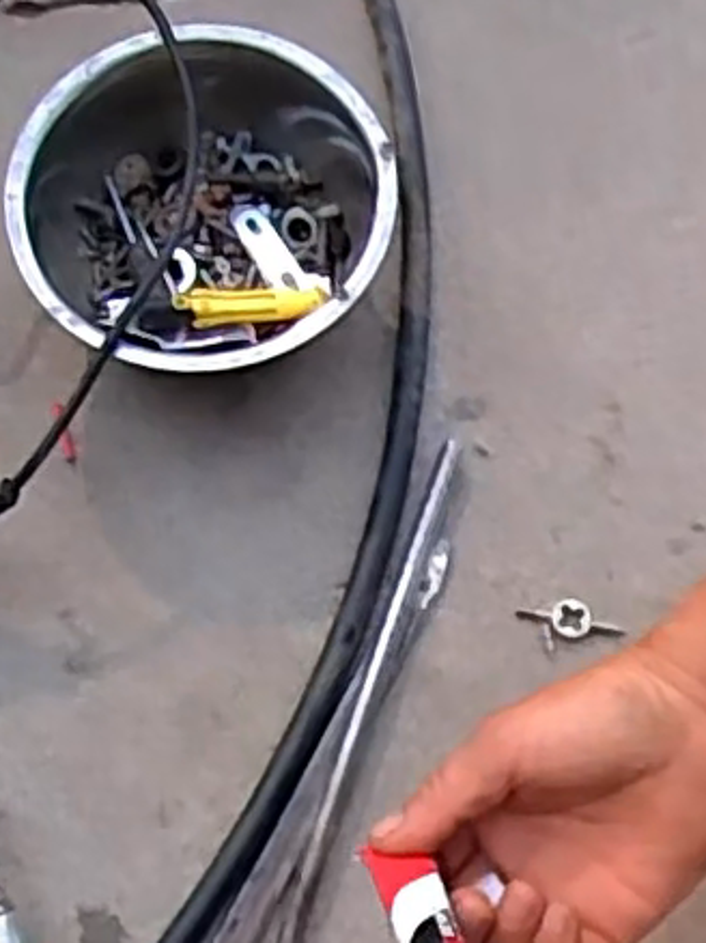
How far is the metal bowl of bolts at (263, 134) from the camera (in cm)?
62.1
